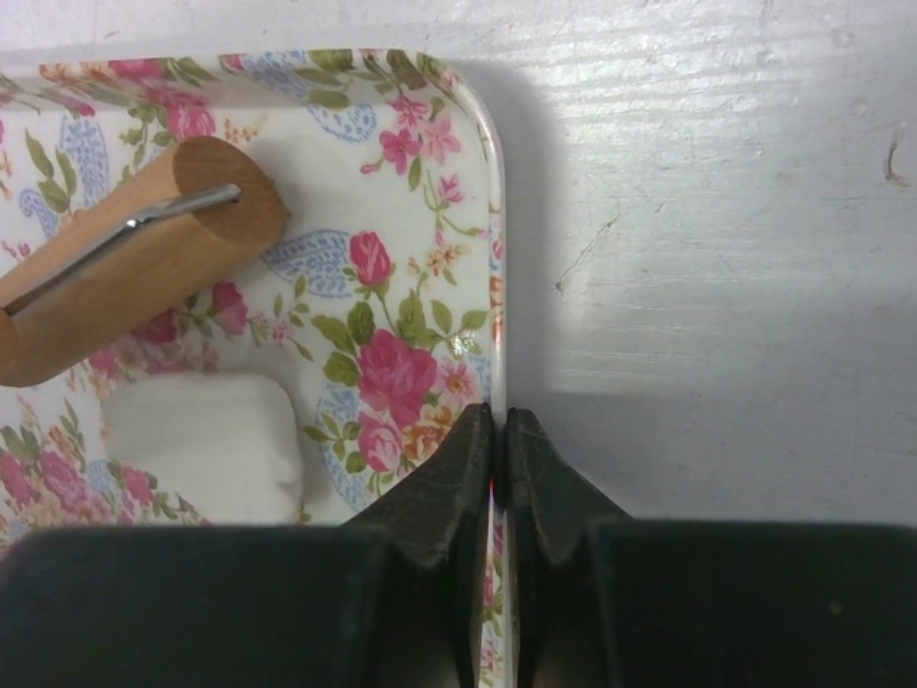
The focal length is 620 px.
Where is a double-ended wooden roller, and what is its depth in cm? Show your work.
Pixel: (3, 336)
Edge pixels: (55, 237), (114, 339)
Size in pixels = √((114 - 55)² + (339 - 237)²) = 118 px
Actual size ≈ 3.0 cm
Depth = focal length × actual size / size in pixels = 620 × 3.0 / 118 = 15.8 cm
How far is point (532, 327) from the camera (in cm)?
14.2
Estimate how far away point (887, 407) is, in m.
0.115
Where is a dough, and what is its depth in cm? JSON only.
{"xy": [201, 426], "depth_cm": 18.7}
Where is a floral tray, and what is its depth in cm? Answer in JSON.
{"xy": [361, 316], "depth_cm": 16.1}
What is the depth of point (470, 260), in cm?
14.4
